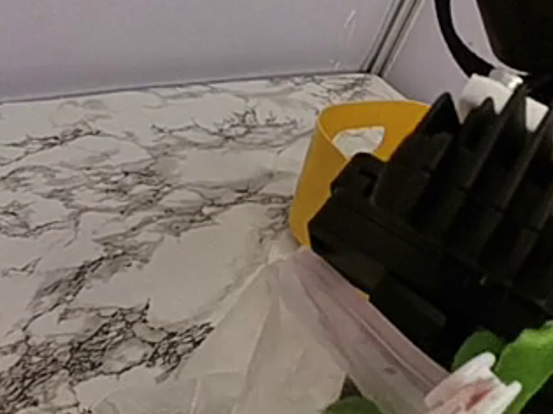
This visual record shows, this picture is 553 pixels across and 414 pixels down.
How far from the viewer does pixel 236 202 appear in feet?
1.867

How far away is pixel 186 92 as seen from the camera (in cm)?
70.0

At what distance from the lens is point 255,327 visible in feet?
1.488

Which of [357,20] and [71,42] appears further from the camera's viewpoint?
[357,20]

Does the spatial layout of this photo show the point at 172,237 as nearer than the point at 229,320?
No

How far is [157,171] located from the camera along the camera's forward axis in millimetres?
566

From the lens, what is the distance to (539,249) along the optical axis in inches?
5.45

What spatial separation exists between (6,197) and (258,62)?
44.6 cm

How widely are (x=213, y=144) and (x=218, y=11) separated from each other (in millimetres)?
186

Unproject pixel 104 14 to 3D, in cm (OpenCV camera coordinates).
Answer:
(-19.0, -20.2, 60.0)

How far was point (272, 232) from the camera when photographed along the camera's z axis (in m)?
0.552

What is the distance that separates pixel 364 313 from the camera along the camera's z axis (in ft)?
0.483

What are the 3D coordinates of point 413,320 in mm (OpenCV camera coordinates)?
(33, 28, 140)

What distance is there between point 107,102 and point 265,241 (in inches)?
9.57

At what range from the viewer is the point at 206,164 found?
0.599 metres

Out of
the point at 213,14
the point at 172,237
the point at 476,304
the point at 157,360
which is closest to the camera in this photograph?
the point at 476,304

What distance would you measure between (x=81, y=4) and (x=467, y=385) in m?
0.571

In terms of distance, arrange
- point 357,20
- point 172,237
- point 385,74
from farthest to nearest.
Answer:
point 385,74
point 357,20
point 172,237

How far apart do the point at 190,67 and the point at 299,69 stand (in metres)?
0.208

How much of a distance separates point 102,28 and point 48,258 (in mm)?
292

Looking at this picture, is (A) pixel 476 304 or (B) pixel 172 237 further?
(B) pixel 172 237

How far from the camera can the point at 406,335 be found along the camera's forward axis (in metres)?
0.142

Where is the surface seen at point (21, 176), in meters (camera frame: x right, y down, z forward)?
(-0.225, -0.024, 0.491)
